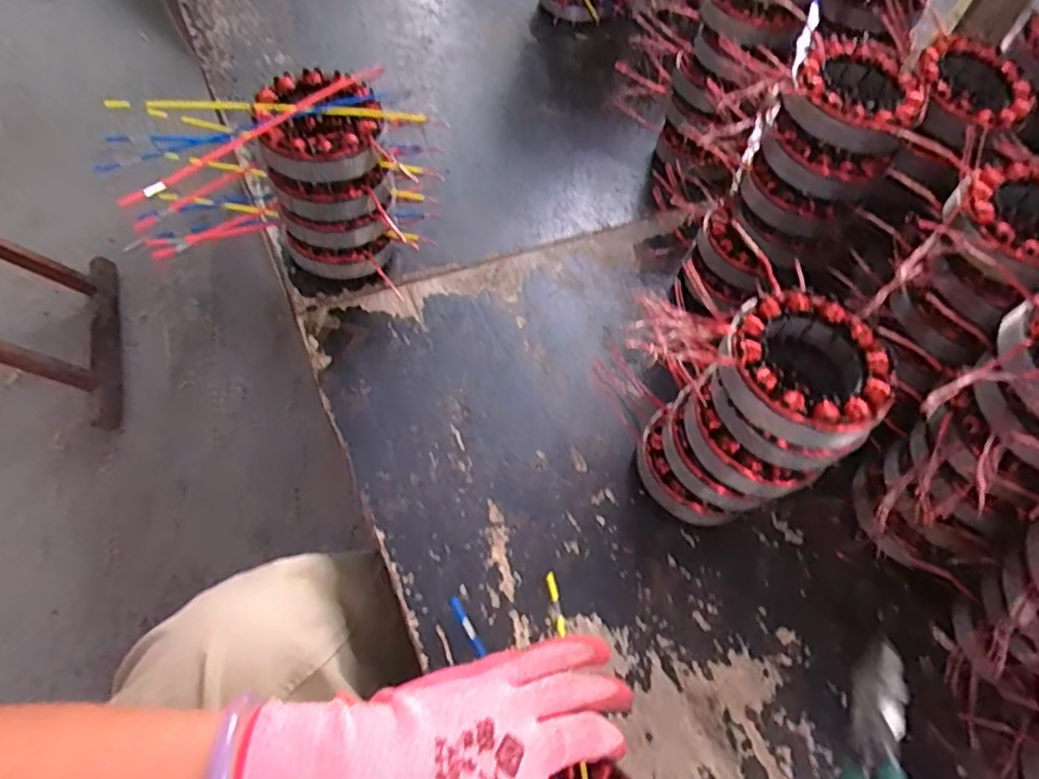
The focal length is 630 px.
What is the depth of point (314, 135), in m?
0.418
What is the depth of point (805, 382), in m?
0.328
